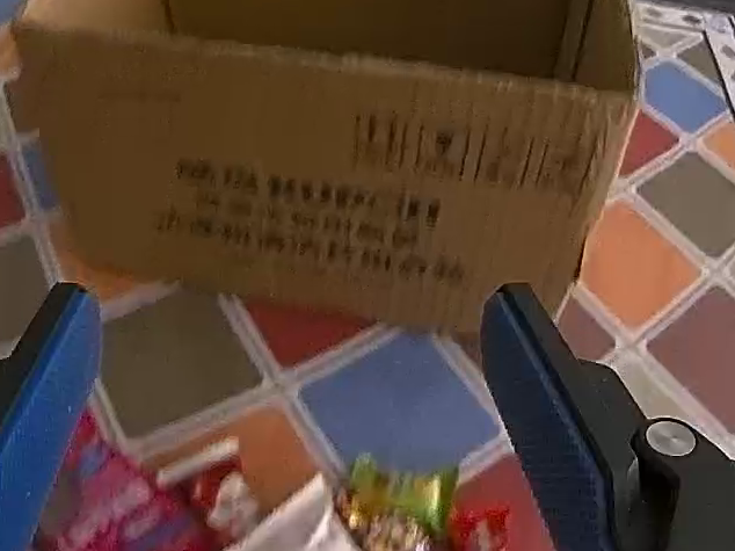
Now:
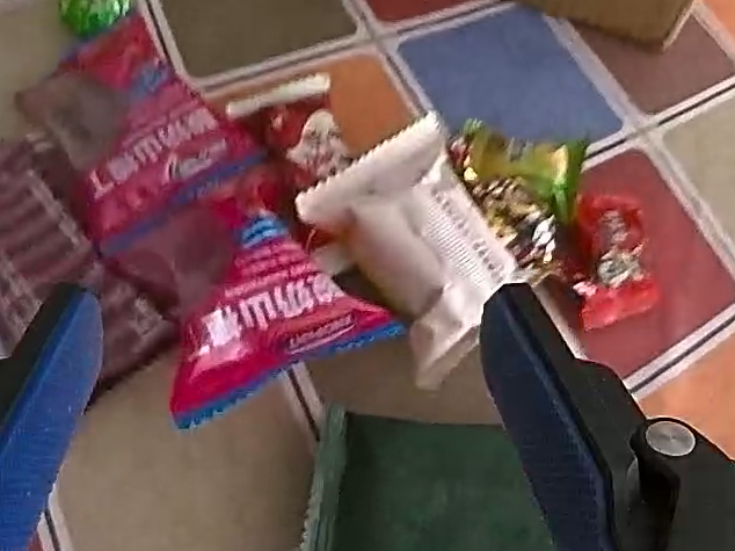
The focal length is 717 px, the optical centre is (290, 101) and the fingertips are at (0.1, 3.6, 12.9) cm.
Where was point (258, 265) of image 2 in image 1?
out of view
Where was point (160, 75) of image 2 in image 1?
[101, 454]
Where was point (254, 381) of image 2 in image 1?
out of view
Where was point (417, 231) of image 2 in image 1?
out of view
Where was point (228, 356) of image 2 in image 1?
out of view
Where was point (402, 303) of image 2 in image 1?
out of view
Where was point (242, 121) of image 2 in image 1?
[171, 488]
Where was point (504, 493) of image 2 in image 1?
out of view
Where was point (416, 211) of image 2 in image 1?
out of view
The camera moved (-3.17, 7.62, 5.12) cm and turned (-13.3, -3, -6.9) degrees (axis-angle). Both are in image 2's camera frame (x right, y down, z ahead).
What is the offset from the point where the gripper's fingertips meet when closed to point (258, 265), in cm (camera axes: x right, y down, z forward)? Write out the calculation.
Match in image 1: out of view, so can't triangulate
Estimated depth ≈ 17.2 cm
Right of the camera = (x - centre x) * depth / focal length = (258 - 290) * 17.2 / 717 = -0.8 cm
Down from the camera = (y - centre y) * depth / focal length = (265 - 101) * 17.2 / 717 = 3.9 cm
From the fingertips = (right, down, depth) - fingertips = (-0.8, 3.9, 17.2) - (0.1, 3.6, 12.9) = (-0.9, 0.3, 4.3) cm
Would the fingertips close on that exact spot? no
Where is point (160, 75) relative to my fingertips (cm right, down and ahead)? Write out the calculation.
Match in image 1: (101, 454)
Lens distortion: too large to triangulate
Estimated depth ≈ 22.9 cm
Right of the camera = (x - centre x) * depth / focal length = (160 - 290) * 22.9 / 717 = -4.2 cm
Down from the camera = (y - centre y) * depth / focal length = (75 - 101) * 22.9 / 717 = -0.8 cm
From the fingertips = (right, down, depth) - fingertips = (-4.2, -0.8, 22.9) - (0.1, 3.6, 12.9) = (-4.3, -4.4, 10.0) cm
Would the fingertips close on that exact spot? no
